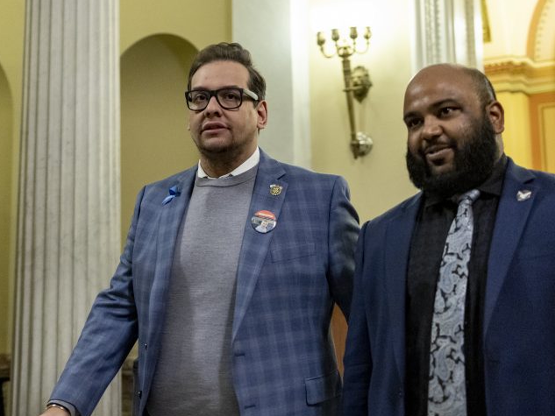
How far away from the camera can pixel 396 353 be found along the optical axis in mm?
1448

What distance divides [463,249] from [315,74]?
456 centimetres

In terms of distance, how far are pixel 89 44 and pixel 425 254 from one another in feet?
8.52

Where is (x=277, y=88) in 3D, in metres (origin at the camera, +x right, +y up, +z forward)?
(0.00, 0.88, 5.73)

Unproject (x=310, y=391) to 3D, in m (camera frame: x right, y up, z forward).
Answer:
(0.07, -0.39, 1.65)

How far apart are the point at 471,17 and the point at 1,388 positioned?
4.28 meters

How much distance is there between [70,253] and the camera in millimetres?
3463

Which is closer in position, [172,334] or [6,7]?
[172,334]

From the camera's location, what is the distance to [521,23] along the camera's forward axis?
9.30 m

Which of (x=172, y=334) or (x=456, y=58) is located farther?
(x=456, y=58)

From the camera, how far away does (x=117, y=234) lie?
365cm

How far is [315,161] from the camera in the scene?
5.83 meters

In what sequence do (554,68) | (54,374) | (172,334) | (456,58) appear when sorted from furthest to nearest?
(554,68), (456,58), (54,374), (172,334)

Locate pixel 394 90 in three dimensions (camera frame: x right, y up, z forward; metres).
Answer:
(0.82, 0.83, 5.47)

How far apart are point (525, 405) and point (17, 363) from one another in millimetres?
2675

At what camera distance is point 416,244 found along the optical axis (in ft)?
4.97

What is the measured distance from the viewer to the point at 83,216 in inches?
138

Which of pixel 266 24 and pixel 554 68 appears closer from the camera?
pixel 266 24

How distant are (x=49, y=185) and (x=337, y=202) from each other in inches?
82.2

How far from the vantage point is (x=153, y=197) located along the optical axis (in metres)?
1.91

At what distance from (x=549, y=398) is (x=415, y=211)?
44cm

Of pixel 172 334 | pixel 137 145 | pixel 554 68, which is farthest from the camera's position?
pixel 554 68

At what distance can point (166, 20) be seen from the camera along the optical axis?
20.2 feet
